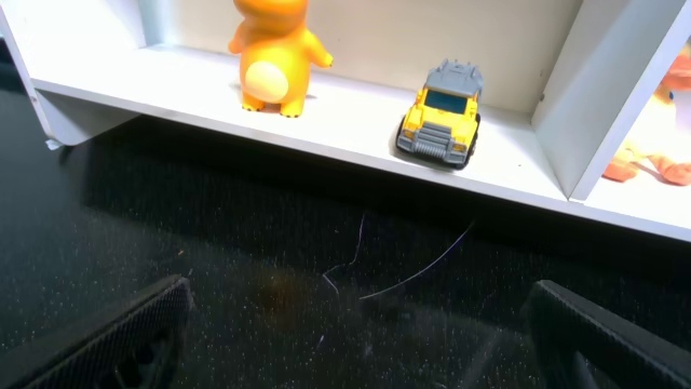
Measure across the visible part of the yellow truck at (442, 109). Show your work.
Actual span ~ 5.4 cm
Opposite edges: (416, 101), (480, 121)
Span in the image = sqrt((480 - 416)**2 + (121 - 101)**2) = 67 px
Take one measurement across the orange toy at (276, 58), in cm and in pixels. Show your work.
Actual span ~ 8.4 cm
Opposite edges: (241, 58), (333, 58)
Span in the image = 333 - 241 = 92 px
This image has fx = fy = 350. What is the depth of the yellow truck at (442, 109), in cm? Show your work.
Distance = focal length * actual span / span in the image = 350 * 5.4 / 67 = 28.2 cm
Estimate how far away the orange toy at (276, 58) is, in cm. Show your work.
Distance = focal length * actual span / span in the image = 350 * 8.4 / 92 = 32.0 cm
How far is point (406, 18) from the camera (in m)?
0.405
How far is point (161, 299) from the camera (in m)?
0.088
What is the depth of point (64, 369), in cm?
6.1
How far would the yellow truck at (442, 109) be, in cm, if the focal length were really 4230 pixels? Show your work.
Distance = focal length * actual span / span in the image = 4230 * 5.4 / 67 = 340.9 cm
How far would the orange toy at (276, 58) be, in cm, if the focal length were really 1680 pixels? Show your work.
Distance = focal length * actual span / span in the image = 1680 * 8.4 / 92 = 153.4 cm
